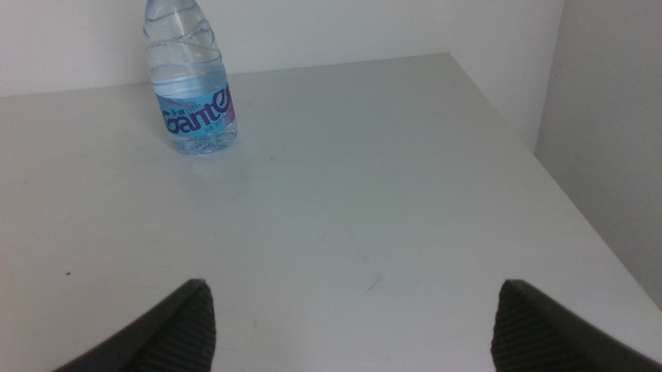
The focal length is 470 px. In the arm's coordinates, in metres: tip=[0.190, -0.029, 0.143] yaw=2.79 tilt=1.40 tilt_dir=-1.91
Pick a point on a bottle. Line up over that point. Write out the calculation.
Bottle: pixel (184, 61)
Spot straight below the gripper: below the image
Gap right in the image ≈ -0.135 m
Gap up in the image ≈ 0.320 m
Image right, in the arm's axes = (cos(yaw), sin(yaw)) = (cos(2.79), sin(2.79)) = (-0.939, 0.344)
Image up, in the arm's axes = (-sin(yaw), cos(yaw)) = (-0.344, -0.939)
Move = gap right × image right + gap up × image up = -0.135 × (-0.939, 0.344) + 0.320 × (-0.344, -0.939) = (0.017, -0.347) m
Goal = tip + move = (0.190, -0.029) + (0.017, -0.347) = (0.207, -0.376) m
Distance to move = √(0.017² + (-0.347)²) = 0.347 m
Lined up before moving (within 0.02 m)? 0.347 ≥ 0.02, so no
